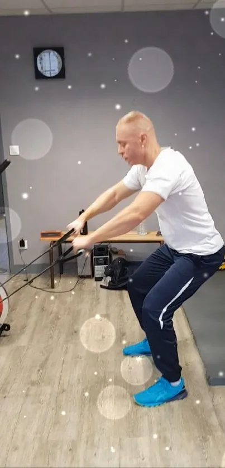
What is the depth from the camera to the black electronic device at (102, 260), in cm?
377.0
